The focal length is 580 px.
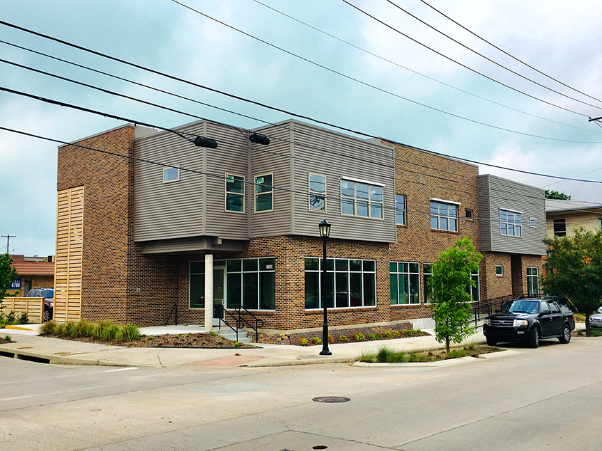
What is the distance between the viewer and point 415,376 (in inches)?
564

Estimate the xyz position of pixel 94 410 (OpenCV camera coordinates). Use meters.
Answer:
(-3.67, 3.29, 10.27)

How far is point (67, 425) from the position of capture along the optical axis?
29.5 ft

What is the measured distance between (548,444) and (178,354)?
43.8ft

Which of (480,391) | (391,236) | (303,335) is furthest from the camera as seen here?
(391,236)

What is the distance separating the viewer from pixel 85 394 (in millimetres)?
12070

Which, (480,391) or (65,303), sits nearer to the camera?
(480,391)

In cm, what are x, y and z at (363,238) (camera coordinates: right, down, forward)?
(277, 57, 2570)

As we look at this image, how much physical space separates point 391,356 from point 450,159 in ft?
63.4

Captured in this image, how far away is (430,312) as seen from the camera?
101ft

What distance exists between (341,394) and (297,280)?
37.2 ft

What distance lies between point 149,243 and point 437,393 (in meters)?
16.8

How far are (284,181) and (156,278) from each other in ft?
25.3

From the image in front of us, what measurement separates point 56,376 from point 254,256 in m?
9.98

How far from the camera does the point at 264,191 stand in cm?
2380

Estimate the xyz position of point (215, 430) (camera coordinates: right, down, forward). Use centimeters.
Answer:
(-124, 298, 840)

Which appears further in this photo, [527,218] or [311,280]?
[527,218]

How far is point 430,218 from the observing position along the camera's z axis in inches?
1264

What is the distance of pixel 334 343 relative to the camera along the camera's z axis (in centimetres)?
2295

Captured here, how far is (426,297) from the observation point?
1217 inches

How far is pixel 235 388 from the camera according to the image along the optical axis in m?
12.5

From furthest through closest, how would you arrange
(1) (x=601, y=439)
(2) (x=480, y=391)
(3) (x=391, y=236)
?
(3) (x=391, y=236), (2) (x=480, y=391), (1) (x=601, y=439)

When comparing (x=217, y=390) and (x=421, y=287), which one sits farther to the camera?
(x=421, y=287)
